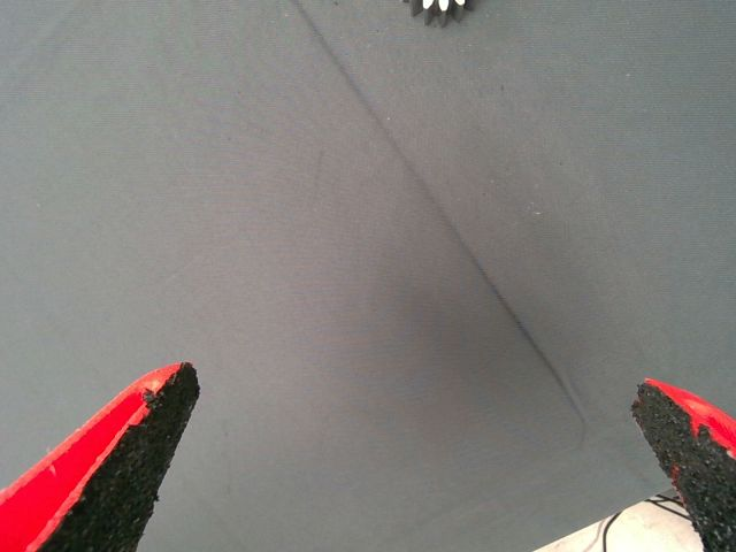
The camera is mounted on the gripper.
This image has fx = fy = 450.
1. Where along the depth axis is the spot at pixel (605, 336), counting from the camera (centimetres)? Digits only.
25.6
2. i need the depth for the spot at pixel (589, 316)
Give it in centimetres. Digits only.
25.5
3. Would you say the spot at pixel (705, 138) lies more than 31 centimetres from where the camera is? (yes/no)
No
